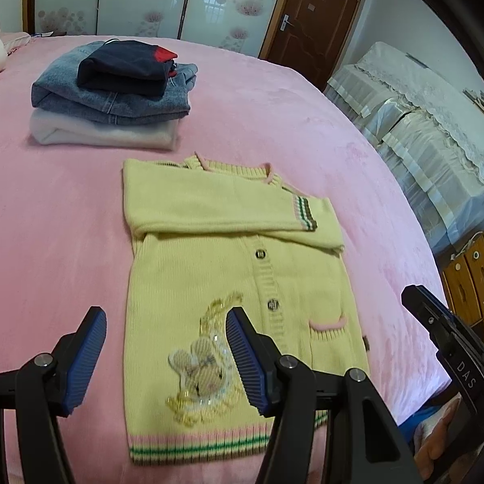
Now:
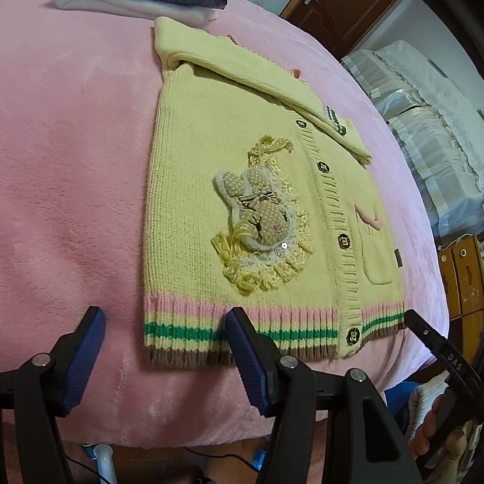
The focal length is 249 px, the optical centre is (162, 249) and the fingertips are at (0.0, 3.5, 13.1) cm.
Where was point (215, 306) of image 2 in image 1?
[169, 437]
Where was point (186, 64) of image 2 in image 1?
[151, 234]
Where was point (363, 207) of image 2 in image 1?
[320, 318]
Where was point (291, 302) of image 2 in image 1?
[225, 426]
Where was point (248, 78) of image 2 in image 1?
[208, 225]
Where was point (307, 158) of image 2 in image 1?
[259, 299]
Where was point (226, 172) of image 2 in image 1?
[177, 351]
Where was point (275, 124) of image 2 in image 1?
[233, 270]
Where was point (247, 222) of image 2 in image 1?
[189, 387]
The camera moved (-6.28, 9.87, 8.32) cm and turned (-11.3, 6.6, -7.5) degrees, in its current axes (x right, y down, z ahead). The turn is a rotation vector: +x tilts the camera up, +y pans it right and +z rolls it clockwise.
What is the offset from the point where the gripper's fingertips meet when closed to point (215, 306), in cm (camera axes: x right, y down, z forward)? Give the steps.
Match in image 1: (169, 437)
Lens distortion: too large to triangulate
Depth ≈ 12.2 cm
Right of the camera = (x - centre x) · depth / focal length = (215 - 162) · 12.2 / 249 = 2.6 cm
Down from the camera = (y - centre y) · depth / focal length = (306 - 249) · 12.2 / 249 = 2.8 cm
From the fingertips = (right, down, depth) - fingertips = (2.6, 2.8, 12.2) - (0.0, 3.5, 13.1) = (2.6, -0.7, -0.9) cm
Would closing now pinch that exact spot? maybe
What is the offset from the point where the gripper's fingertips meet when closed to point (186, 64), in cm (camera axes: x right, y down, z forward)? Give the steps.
Match in image 1: (151, 234)
Lens distortion: too large to triangulate
Depth ≈ 18.9 cm
Right of the camera ≈ 2.3 cm
Down from the camera ≈ -17.8 cm
From the fingertips = (right, down, depth) - fingertips = (2.3, -17.8, 18.9) - (0.0, 3.5, 13.1) = (2.3, -21.3, 5.8) cm
Would closing now pinch that exact spot? no
